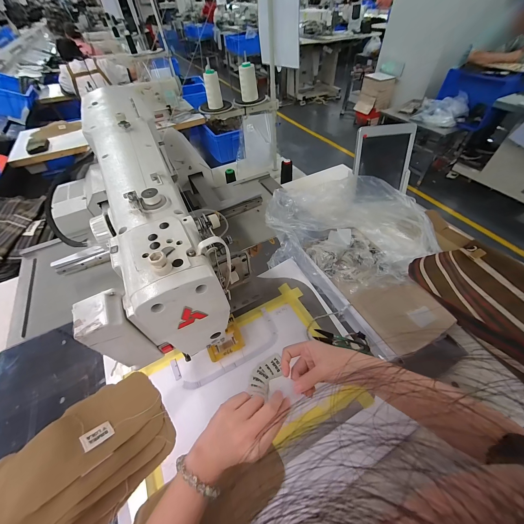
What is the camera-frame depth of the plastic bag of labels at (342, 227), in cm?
56.7
